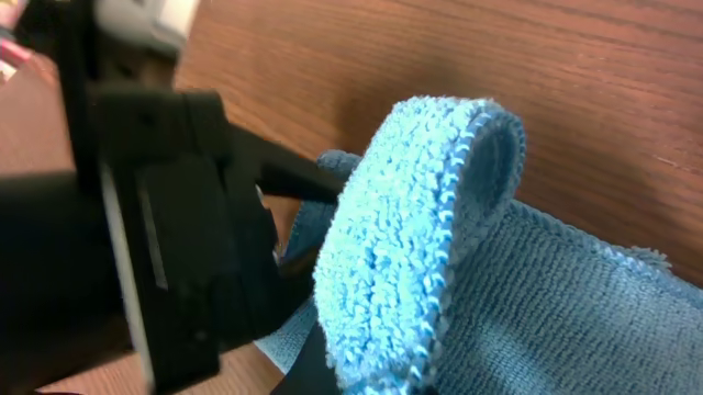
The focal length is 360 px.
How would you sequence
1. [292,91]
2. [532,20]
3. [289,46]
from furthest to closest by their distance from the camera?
1. [289,46]
2. [292,91]
3. [532,20]

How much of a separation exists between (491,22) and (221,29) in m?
0.237

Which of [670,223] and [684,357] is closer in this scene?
[684,357]

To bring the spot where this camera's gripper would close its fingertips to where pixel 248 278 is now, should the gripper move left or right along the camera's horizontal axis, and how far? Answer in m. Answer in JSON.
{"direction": "left", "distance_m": 0.028}

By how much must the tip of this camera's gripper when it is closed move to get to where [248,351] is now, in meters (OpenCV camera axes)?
(-0.051, 0.046, 0.089)

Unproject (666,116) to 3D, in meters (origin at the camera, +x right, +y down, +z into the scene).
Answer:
(0.136, -0.034, 0.151)

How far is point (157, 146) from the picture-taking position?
0.074 m

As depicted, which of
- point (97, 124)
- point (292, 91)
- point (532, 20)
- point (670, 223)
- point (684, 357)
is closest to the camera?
point (97, 124)

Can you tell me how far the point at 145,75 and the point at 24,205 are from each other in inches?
1.92

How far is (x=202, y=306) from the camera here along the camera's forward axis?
0.073 metres

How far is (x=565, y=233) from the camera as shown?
130 millimetres

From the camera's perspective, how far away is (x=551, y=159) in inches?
6.40

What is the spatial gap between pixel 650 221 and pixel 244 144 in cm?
15.6

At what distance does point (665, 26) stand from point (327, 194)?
178 mm

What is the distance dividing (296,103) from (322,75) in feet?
0.088

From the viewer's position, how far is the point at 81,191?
8.7 centimetres

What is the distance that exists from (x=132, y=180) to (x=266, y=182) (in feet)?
0.180

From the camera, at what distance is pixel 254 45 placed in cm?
29.2

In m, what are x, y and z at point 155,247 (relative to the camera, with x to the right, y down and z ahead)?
(-0.037, 0.010, 0.069)

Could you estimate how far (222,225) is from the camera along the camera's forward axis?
0.081 m

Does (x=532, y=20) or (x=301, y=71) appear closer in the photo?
(x=532, y=20)

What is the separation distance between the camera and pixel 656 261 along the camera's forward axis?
12.9 centimetres

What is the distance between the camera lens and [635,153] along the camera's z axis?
0.150 metres

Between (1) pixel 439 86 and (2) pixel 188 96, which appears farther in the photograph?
(1) pixel 439 86

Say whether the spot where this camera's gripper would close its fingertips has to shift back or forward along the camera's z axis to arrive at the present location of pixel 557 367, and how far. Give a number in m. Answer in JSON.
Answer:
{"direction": "forward", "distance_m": 0.027}

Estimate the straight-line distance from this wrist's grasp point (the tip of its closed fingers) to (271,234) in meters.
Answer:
0.037

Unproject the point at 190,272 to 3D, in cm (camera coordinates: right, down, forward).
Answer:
(-3.2, 1.6, 7.2)
